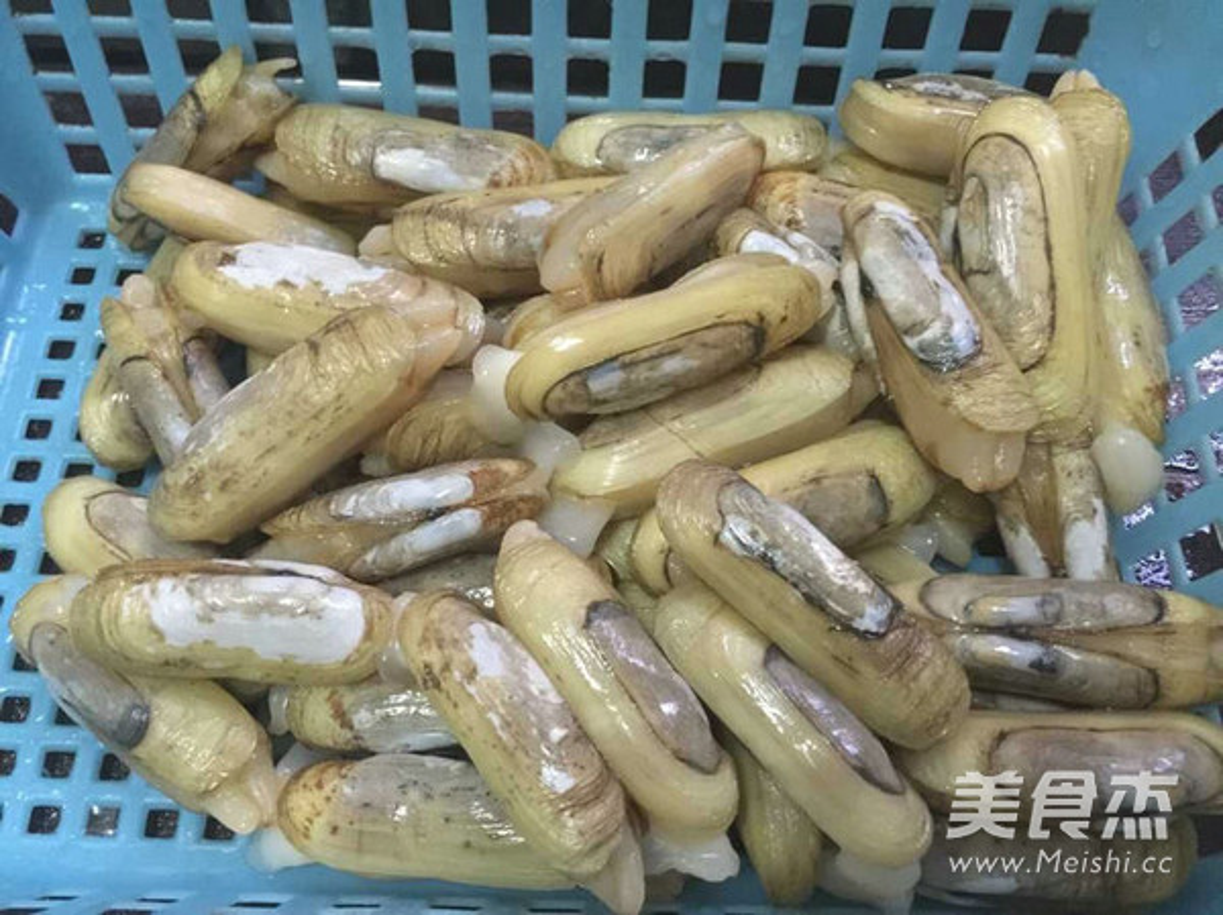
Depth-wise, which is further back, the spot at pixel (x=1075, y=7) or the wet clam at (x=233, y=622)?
Of the spot at pixel (x=1075, y=7) and the wet clam at (x=233, y=622), the one with the larger depth is the spot at pixel (x=1075, y=7).
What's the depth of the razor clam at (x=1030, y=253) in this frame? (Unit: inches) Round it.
The razor clam at (x=1030, y=253) sits 14 inches from the camera.
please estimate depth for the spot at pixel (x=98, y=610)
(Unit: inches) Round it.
The range from the camera to the spot at pixel (x=98, y=610) is 14 inches.
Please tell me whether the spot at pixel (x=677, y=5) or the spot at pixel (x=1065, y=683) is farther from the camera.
Of the spot at pixel (x=677, y=5) and the spot at pixel (x=1065, y=683), the one farther from the camera is the spot at pixel (x=677, y=5).
